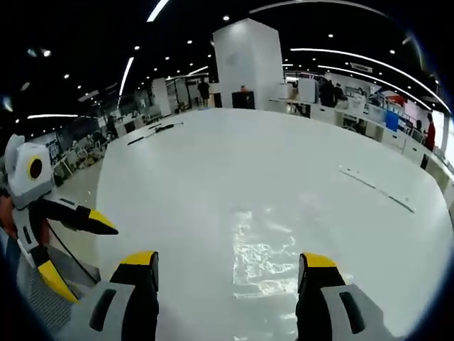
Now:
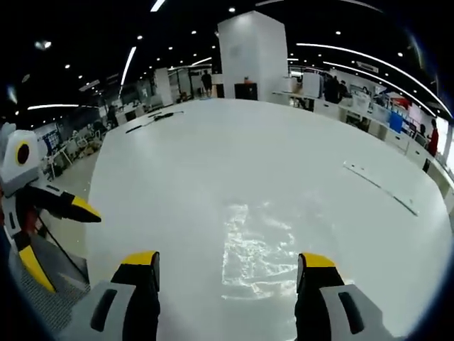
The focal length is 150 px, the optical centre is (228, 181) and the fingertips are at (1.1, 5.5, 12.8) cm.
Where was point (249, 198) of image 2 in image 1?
[252, 205]
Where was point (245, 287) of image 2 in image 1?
[252, 285]
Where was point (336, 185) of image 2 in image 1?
[332, 189]
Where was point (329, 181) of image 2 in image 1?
[326, 186]
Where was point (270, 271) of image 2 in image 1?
[275, 270]
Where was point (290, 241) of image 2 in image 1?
[292, 243]
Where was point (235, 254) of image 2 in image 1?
[242, 256]
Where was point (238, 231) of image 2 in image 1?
[244, 236]
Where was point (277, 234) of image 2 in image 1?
[280, 237]
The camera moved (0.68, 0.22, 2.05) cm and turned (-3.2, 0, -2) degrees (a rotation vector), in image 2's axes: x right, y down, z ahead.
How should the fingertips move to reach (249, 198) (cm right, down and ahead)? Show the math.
Match in image 1: (252, 205)
Lens distortion: small
Corrected for the turn = (252, 205) rotated by (3.2, 0, 2) degrees = (251, 197)
Parallax in x = 251 − 249 = 2 px, too small to triangulate
Estimated depth ≈ 25.2 cm
Right of the camera ≈ 3.7 cm
Down from the camera ≈ 2.8 cm
Offset = (right, down, depth) − fingertips = (3.7, 2.8, 25.2) − (1.1, 5.5, 12.8) = (2.6, -2.7, 12.4) cm
Between the fingers? no
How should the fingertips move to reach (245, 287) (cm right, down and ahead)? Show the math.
Match in image 1: (252, 285)
Lens distortion: too large to triangulate
Estimated depth ≈ 13.8 cm
Right of the camera ≈ 2.0 cm
Down from the camera ≈ 12.0 cm
Offset = (right, down, depth) − fingertips = (2.0, 12.0, 13.8) − (1.1, 5.5, 12.8) = (0.9, 6.5, 1.0) cm
Between the fingers? no
